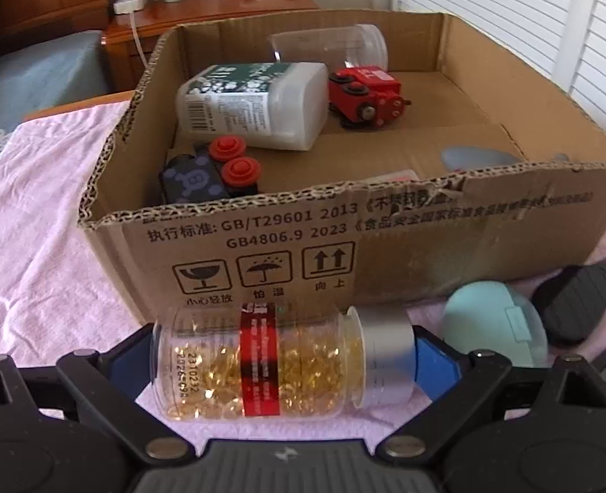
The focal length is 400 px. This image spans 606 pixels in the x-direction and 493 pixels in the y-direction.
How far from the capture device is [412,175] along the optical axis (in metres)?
0.222

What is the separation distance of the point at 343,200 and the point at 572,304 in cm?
14.4

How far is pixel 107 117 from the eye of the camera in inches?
12.57

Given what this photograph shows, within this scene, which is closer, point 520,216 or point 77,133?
point 520,216

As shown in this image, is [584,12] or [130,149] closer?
[130,149]

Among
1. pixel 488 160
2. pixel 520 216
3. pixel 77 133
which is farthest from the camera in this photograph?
pixel 77 133

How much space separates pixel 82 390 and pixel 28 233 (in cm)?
20.8

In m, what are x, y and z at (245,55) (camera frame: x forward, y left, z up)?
(0.317, 0.048, 0.164)

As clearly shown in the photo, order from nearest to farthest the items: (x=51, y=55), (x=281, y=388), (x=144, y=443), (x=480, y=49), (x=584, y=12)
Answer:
(x=144, y=443), (x=281, y=388), (x=480, y=49), (x=584, y=12), (x=51, y=55)

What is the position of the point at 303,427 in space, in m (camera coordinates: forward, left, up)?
(0.150, -0.001, -0.072)

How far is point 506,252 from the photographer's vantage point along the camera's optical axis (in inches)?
6.72

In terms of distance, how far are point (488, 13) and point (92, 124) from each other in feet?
2.599

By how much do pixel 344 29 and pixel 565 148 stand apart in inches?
7.55

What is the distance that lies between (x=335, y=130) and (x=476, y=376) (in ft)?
0.709

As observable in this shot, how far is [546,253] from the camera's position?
17.8 centimetres

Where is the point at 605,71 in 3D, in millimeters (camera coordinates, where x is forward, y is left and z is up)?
(413, -435, 241)

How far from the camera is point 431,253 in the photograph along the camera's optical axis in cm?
16.1

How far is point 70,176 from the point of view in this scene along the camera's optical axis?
26.4 centimetres

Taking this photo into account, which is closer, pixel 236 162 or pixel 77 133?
pixel 236 162

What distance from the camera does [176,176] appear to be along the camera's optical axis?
191 mm

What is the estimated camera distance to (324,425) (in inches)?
6.03

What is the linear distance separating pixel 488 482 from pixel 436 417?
21 millimetres

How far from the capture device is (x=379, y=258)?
157mm
